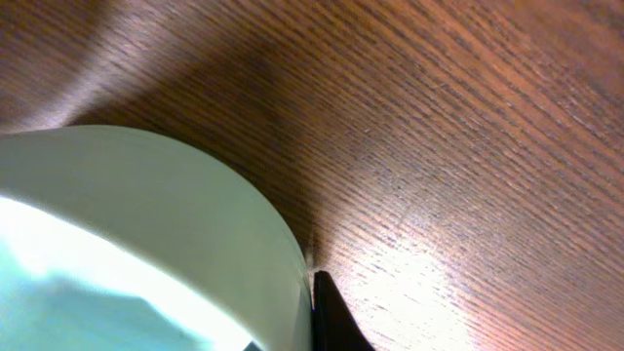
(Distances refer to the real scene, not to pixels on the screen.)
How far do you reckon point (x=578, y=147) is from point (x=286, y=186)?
7.3 centimeters
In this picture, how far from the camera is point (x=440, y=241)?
9.3 centimeters
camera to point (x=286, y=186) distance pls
8.8 centimeters
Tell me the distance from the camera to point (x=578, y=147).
7.6 centimeters
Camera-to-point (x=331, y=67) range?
7.1 centimeters
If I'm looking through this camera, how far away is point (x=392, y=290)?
10.5 centimeters
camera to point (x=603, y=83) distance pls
6.8 centimeters
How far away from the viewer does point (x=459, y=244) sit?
9.3 centimeters
